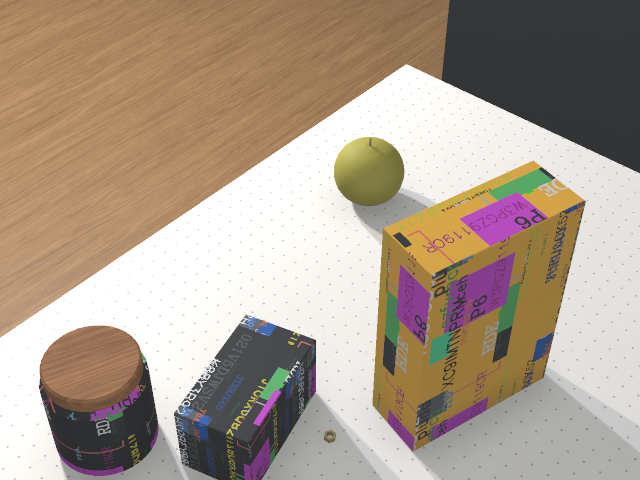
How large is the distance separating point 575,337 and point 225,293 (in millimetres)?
343

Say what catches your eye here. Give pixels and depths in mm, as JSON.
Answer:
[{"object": "box", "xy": [471, 300], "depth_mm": 778}]

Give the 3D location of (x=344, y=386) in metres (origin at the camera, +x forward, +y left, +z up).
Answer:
(0.926, -0.022, -0.134)

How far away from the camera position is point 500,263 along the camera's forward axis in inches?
30.30

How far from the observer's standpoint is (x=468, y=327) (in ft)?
2.624

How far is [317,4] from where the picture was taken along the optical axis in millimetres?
2709

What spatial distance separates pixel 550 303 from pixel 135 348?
1.138 feet

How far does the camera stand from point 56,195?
2.135 metres

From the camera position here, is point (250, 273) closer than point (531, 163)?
No

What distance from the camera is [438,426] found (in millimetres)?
872

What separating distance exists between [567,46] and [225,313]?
1.872 ft

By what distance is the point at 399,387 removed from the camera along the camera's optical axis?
2.776 feet

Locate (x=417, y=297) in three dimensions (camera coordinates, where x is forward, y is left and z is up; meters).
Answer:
(0.758, -0.073, -0.043)

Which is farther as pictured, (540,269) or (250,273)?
(250,273)

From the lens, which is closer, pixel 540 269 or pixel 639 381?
pixel 540 269

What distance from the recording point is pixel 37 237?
6.692ft

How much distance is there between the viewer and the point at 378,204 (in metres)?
1.090

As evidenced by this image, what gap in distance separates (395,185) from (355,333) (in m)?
0.186
